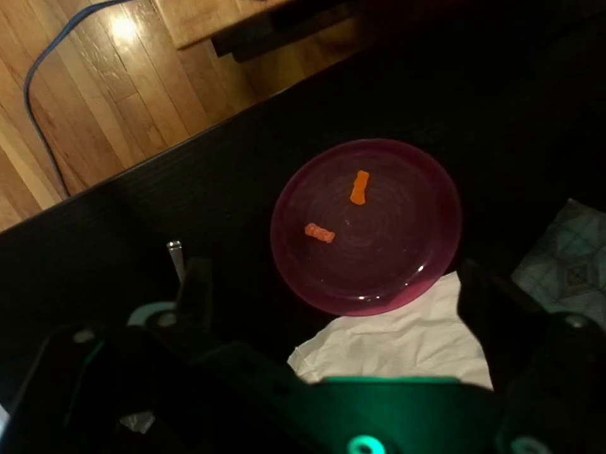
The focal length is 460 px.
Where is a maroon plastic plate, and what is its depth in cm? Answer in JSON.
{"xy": [358, 276], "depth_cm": 48.7}
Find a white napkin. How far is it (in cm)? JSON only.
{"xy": [415, 341], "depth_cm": 51.3}
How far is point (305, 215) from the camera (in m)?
0.464
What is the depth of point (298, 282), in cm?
48.2
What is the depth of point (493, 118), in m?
0.434
